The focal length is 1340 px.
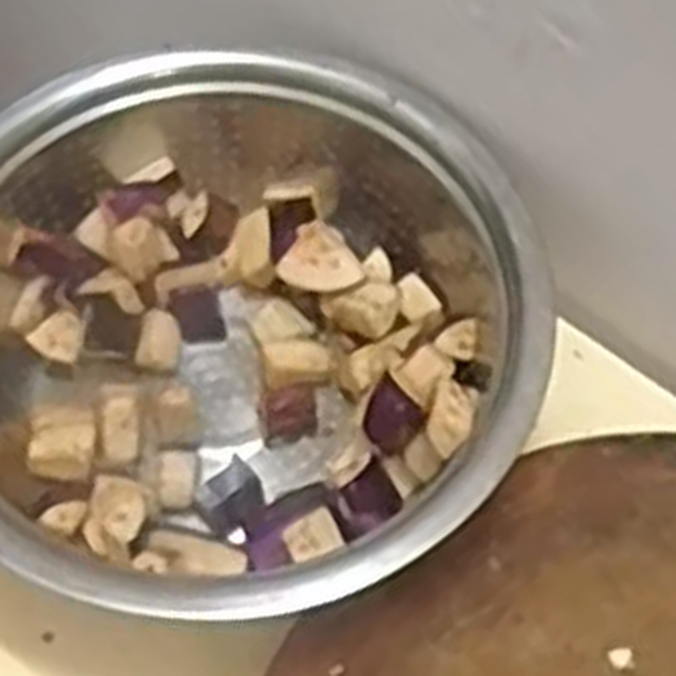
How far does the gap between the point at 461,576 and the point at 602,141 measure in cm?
20.0

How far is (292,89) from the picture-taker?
0.65m

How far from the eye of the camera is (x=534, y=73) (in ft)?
1.95

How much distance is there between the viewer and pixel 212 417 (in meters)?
0.65

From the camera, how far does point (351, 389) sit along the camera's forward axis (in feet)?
2.07

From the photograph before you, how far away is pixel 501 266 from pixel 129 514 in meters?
0.20

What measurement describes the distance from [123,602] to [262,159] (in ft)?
0.86

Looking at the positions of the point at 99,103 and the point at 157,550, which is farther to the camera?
the point at 99,103

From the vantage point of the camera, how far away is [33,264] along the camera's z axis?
64.7 cm

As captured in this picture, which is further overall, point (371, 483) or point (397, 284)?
point (397, 284)

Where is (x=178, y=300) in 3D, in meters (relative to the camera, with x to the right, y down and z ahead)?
(-0.079, -0.018, 0.661)

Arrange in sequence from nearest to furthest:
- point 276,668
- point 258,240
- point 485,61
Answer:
point 276,668
point 485,61
point 258,240

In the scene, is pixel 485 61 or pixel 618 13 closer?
pixel 618 13

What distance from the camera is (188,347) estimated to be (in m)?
0.66

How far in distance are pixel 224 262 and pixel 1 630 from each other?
0.21 meters

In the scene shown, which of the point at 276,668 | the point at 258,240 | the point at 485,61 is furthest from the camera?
the point at 258,240

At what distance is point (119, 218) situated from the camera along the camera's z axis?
0.64 m

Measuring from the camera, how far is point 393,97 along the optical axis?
639 millimetres

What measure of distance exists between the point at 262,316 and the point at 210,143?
9.7 centimetres

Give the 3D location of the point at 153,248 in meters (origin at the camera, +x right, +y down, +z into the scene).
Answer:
(-0.090, -0.044, 0.648)

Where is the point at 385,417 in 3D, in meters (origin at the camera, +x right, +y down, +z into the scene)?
(0.020, 0.034, 0.587)

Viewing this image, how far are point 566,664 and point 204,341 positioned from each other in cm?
23.3

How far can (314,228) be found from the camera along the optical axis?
0.65 m
